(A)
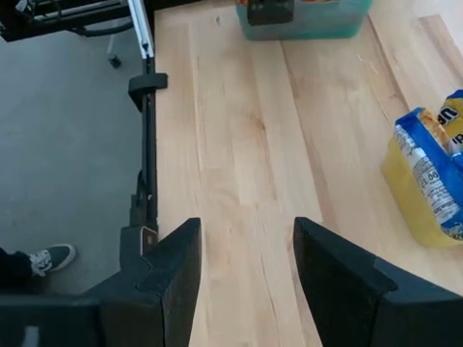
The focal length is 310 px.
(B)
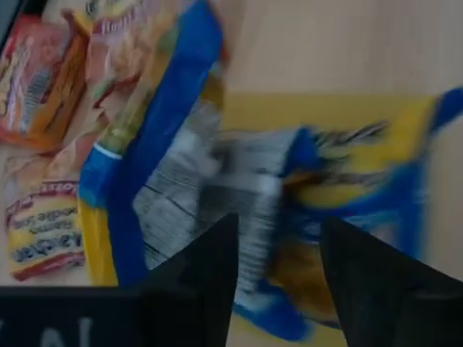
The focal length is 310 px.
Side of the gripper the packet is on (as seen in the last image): left
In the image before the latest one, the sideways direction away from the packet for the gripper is left.
